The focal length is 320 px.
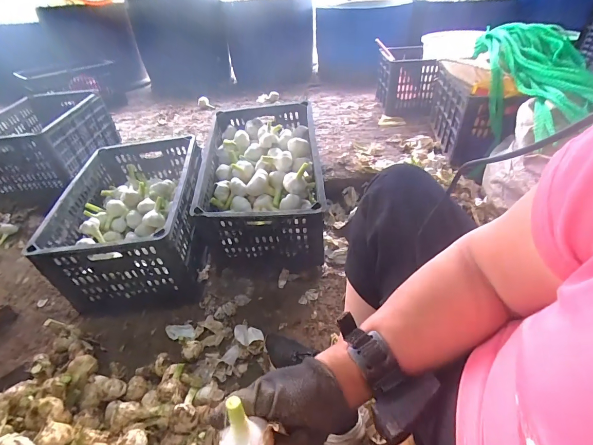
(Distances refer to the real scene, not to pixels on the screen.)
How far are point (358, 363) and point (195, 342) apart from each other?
1.543 ft

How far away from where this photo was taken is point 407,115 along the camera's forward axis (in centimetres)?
140.7

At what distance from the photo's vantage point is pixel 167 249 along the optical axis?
0.664m

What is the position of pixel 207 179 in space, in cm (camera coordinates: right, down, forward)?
(-22.3, -10.8, 80.3)

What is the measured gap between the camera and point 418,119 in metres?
1.397

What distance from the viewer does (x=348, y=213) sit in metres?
1.049

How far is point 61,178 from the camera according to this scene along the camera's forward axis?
104.7 cm

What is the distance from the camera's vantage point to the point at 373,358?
0.308 metres

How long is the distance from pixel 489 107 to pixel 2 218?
158.2 cm

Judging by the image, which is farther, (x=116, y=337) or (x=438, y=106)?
(x=438, y=106)

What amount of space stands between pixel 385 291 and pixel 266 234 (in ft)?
1.163

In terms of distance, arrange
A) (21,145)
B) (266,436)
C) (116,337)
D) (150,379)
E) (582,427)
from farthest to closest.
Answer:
(21,145) → (116,337) → (150,379) → (266,436) → (582,427)

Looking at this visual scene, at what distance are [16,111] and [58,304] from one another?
2.843ft

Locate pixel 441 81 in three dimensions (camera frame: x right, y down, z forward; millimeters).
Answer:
(541, -524, 1198)

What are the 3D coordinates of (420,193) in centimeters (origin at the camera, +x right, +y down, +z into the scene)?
(18.0, -4.1, 46.5)

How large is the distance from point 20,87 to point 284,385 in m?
2.339

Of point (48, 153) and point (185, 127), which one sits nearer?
point (48, 153)

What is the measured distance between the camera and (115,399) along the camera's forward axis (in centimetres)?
58.6

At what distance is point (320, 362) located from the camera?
12.61 inches

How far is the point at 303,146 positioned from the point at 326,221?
268 millimetres

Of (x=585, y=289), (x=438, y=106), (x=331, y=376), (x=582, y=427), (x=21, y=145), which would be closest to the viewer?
(x=582, y=427)

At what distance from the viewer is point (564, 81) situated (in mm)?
752

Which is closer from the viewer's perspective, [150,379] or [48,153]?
[150,379]
